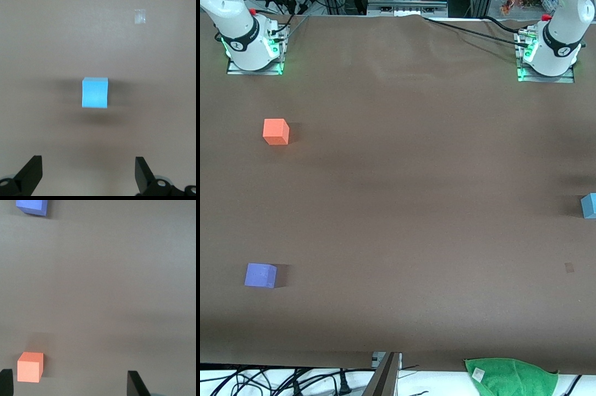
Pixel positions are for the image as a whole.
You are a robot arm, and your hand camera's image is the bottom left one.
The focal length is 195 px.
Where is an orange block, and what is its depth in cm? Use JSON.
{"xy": [30, 367], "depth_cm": 53.8}
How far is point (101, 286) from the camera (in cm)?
55.0
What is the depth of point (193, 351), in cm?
59.4
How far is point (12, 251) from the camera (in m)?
0.528
